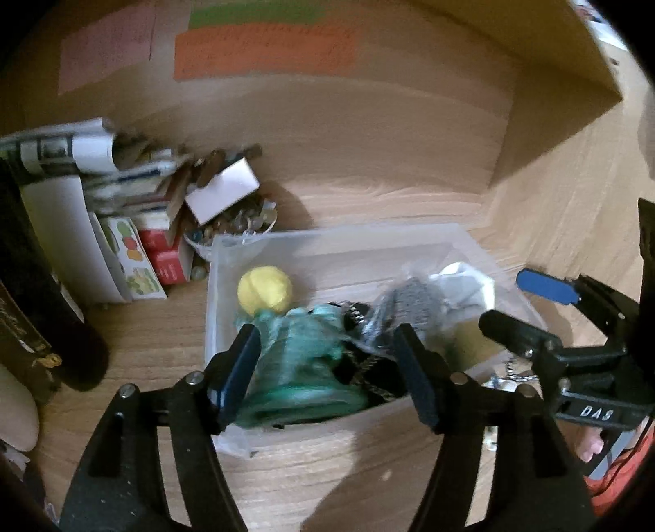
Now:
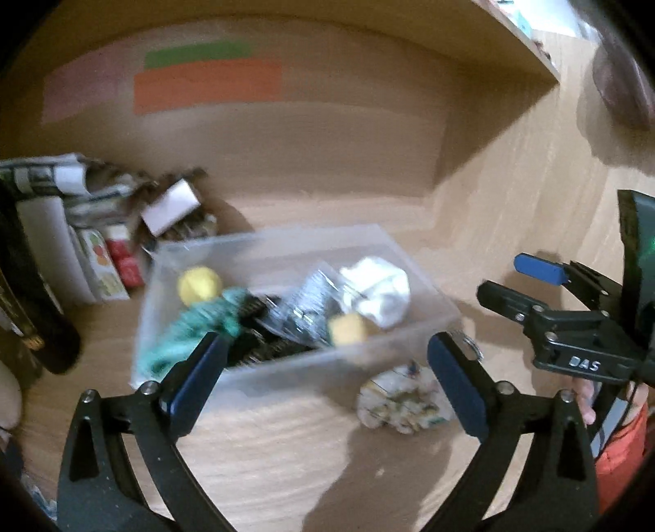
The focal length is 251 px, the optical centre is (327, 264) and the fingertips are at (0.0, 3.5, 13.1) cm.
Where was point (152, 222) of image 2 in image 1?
[200, 207]
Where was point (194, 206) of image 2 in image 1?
[251, 189]
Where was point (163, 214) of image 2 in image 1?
[214, 198]
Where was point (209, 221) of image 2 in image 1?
[269, 208]
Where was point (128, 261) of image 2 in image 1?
[167, 255]
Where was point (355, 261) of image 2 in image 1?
[438, 265]
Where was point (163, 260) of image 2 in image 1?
[219, 256]
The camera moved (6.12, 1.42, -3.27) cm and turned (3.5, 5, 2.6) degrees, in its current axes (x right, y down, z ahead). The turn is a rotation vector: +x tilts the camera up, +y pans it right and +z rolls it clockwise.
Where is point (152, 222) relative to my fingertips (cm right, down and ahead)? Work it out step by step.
Match in image 1: (200, 207)
Lens distortion: too large to triangulate
Estimated depth ≈ 24.4 cm
Right of the camera ≈ -20.9 cm
Down from the camera ≈ -5.1 cm
Offset = (right, down, depth) - fingertips = (-20.9, -5.1, 24.4) - (0.0, 3.5, 13.1) = (-20.9, -8.6, 11.3) cm
Between the fingers? no
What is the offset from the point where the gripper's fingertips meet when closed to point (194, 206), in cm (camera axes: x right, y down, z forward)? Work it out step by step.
Match in image 1: (251, 189)
Lens distortion: too large to triangulate
Estimated depth ≈ 26.4 cm
Right of the camera ≈ -15.9 cm
Down from the camera ≈ -7.0 cm
Offset = (right, down, depth) - fingertips = (-15.9, -7.0, 26.4) - (0.0, 3.5, 13.1) = (-15.9, -10.5, 13.3) cm
Between the fingers? no
